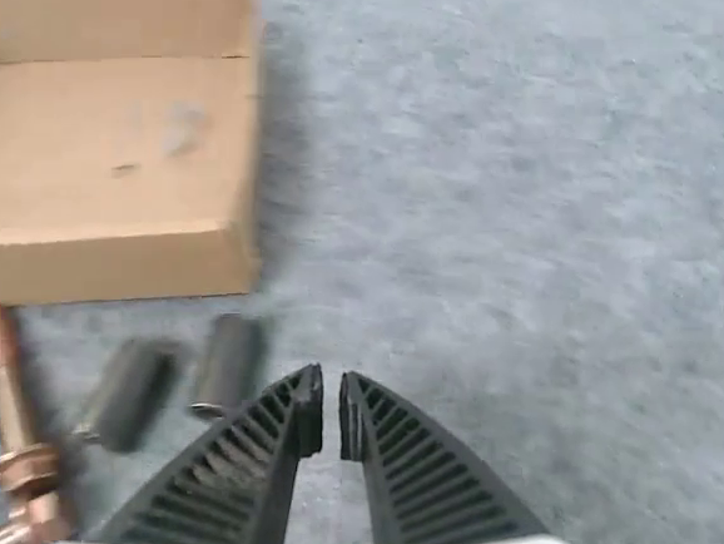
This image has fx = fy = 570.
Seen from the camera, point column 36, row 321 lies at a depth of 213mm.
From the viewpoint of this photo, point column 41, row 445 is 174mm away.
Point column 658, row 306 is at a depth of 211mm.
The camera is separated from the cardboard box @ column 98, row 260 by 196mm.
Point column 540, row 39 is at a depth of 328mm.
